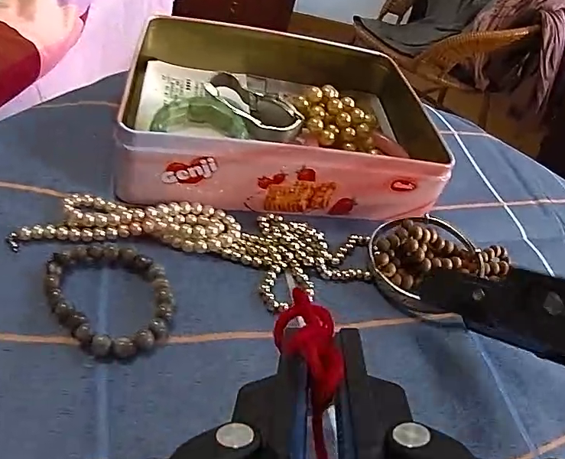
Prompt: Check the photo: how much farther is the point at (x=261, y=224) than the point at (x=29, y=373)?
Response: 95 mm.

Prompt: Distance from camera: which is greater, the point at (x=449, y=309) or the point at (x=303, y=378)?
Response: The point at (x=449, y=309).

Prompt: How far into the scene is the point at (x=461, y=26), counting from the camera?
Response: 1285 mm.

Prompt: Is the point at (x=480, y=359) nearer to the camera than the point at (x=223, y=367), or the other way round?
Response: The point at (x=223, y=367).

